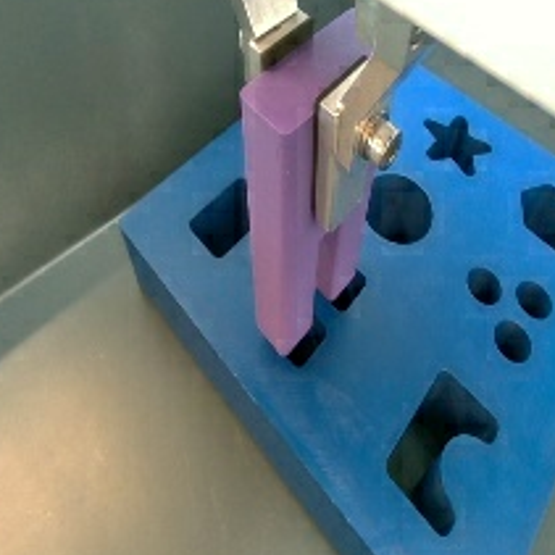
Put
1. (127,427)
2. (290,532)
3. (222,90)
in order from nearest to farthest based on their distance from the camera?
(290,532)
(127,427)
(222,90)

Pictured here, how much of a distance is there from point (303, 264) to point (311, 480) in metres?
0.073

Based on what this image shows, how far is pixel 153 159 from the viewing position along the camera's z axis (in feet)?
1.004

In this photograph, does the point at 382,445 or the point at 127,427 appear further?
the point at 127,427

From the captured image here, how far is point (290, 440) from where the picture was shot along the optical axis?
18.2 cm

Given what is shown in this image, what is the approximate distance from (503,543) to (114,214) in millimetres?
275

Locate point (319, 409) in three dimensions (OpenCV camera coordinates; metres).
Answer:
(0.019, 0.045, 0.188)

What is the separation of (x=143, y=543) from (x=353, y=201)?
0.165 metres

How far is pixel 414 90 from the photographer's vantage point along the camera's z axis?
0.293 m

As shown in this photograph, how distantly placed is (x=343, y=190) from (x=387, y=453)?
95 mm

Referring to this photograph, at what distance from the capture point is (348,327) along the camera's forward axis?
0.677 ft

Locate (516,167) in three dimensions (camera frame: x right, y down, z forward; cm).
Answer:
(15.6, -5.4, 25.9)

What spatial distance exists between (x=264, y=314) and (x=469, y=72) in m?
0.327

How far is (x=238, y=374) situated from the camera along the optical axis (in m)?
0.195

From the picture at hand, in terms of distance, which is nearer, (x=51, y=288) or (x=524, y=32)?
(x=524, y=32)

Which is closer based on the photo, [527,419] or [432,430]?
[527,419]

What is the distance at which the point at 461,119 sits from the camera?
0.919ft

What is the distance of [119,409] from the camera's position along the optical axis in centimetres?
23.8

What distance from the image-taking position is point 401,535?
165mm

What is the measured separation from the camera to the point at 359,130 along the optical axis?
0.111m

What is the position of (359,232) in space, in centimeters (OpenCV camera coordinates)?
(3.7, -1.5, 18.3)

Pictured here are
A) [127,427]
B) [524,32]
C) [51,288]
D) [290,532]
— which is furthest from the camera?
[51,288]

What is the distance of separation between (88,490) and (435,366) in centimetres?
18.3
